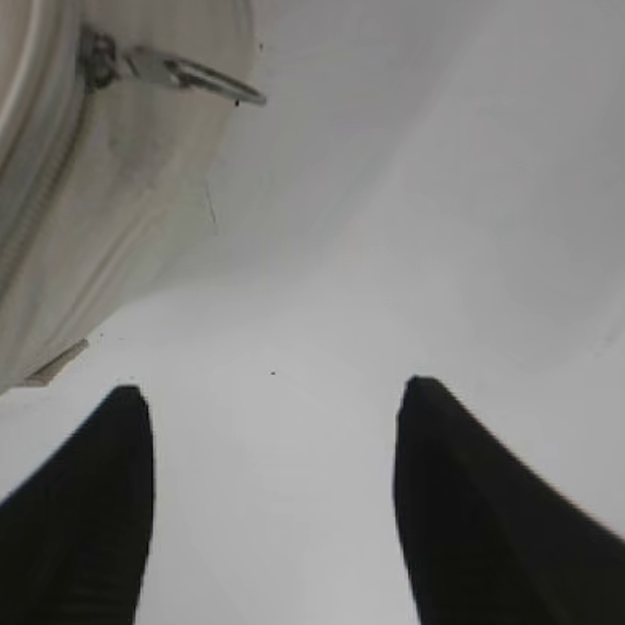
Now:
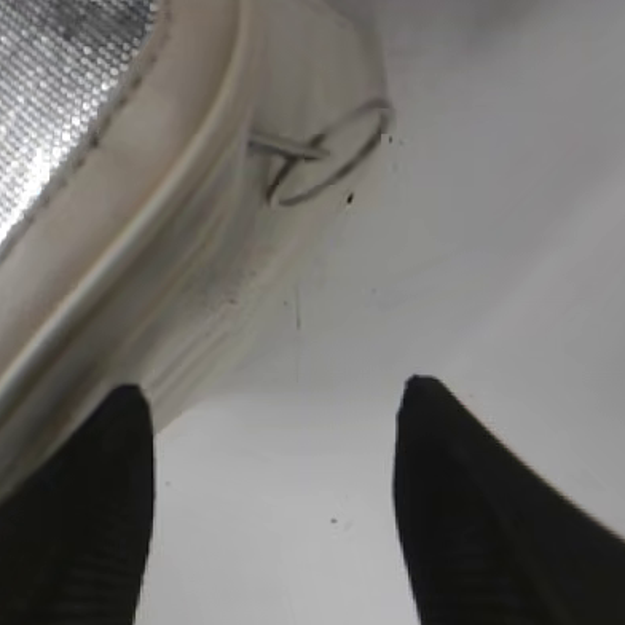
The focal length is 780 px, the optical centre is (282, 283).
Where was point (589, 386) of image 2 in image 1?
[454, 223]
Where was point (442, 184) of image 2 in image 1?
[312, 77]
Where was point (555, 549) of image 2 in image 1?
on the gripper
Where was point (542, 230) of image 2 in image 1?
[398, 102]
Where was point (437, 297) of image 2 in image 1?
[325, 173]
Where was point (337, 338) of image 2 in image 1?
[249, 223]
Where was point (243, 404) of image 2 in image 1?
[181, 294]
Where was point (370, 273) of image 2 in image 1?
[267, 163]
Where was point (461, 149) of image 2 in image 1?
[323, 44]
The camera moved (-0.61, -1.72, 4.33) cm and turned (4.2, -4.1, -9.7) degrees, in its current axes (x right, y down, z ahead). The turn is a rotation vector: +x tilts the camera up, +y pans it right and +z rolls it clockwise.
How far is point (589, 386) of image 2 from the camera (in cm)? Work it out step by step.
In image 1: (454, 223)
Lens distortion: small
Corrected for the turn = (454, 223) rotated by (-4.2, 4.1, 9.7) degrees = (516, 315)
Parallax in x = 516 − 589 = -73 px
Pixels from centre = 516 − 282 = 234 px
Depth = (focal length × move right − pixels from centre × move ahead) / parallax = (780 × (-0.61) − 234 × 4.33) / (-73) = (-475.8 − 1013.22) / (-73) = -1489.02 / (-73) = 20.4 cm
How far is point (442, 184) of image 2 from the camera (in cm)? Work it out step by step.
In image 1: (312, 77)
Lens distortion: small
Corrected for the turn = (312, 77) rotated by (-4.2, 4.1, 9.7) degrees = (396, 148)
Parallax in x = 396 − 442 = -46 px
Pixels from centre = 396 − 282 = 114 px
Depth = (focal length × move right − pixels from centre × move ahead) / parallax = (780 × (-0.61) − 114 × 4.33) / (-46) = (-475.8 − 493.62) / (-46) = -969.42 / (-46) = 21.1 cm
